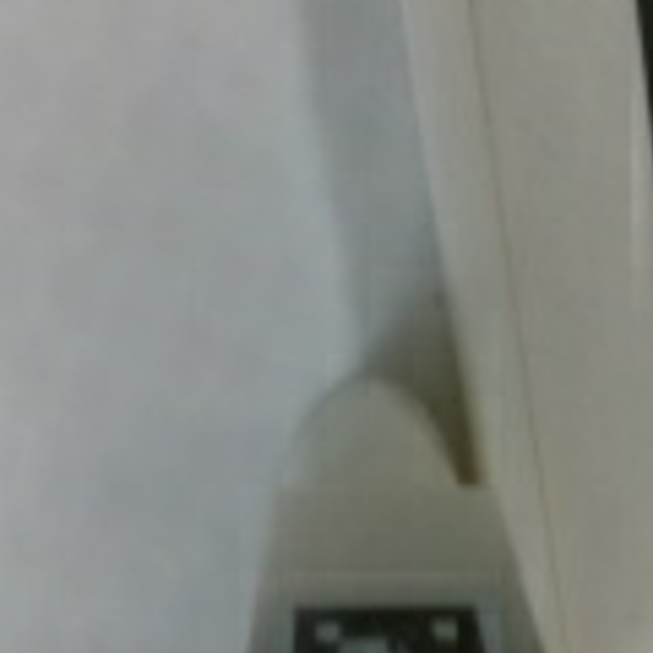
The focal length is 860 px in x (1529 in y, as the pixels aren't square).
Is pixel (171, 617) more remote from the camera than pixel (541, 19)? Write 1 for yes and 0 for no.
1
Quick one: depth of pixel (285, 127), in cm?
13.6 centimeters
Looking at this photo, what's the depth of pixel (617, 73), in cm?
11.2 centimeters
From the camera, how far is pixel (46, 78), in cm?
13.5 centimeters
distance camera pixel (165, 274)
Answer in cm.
13.8 centimeters
